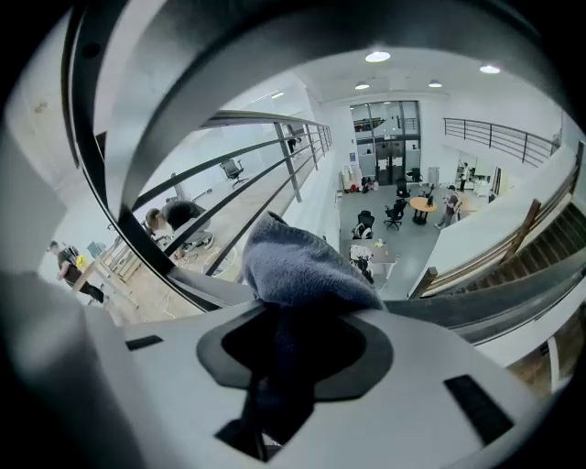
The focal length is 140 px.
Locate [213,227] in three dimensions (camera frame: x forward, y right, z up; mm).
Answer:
(2118, -1326, 37)

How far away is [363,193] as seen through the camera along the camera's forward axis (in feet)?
22.812

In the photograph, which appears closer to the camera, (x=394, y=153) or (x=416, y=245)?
(x=416, y=245)

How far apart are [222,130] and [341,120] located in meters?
5.518

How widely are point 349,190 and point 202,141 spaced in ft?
25.903

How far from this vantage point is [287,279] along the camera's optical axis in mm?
98

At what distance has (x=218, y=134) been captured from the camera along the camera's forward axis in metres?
4.678

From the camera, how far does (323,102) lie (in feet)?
16.549

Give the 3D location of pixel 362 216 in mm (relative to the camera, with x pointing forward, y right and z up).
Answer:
(3940, 2082, 402)

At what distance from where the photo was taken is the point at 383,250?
3101 millimetres

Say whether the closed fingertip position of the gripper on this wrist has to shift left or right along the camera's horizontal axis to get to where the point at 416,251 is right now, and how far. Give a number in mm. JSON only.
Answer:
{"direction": "right", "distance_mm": 3756}

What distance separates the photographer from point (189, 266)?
1.466m

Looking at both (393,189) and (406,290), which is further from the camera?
(393,189)

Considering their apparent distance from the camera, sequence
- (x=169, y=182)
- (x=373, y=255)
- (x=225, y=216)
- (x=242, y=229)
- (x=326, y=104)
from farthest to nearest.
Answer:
(x=326, y=104), (x=373, y=255), (x=225, y=216), (x=242, y=229), (x=169, y=182)

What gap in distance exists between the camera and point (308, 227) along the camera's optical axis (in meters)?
1.116

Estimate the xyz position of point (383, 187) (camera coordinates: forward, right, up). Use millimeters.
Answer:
(6885, 5090, 2418)

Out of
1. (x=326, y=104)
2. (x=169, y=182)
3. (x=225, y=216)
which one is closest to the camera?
(x=169, y=182)

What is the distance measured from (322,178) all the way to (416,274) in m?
3.564

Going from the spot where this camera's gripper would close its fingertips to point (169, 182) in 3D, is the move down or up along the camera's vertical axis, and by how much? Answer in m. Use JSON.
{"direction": "up", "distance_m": 0.216}

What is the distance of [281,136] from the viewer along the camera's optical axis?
116.8cm

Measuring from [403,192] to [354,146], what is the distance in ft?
11.072

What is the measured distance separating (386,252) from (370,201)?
13.008 feet

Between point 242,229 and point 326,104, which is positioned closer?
point 242,229

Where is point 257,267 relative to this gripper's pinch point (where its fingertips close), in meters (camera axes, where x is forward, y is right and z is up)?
(0.000, -0.022, 0.022)

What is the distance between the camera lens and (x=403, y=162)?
19.270ft

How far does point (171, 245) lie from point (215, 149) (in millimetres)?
6614

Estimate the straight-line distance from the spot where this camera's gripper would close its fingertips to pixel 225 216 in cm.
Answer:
258.0
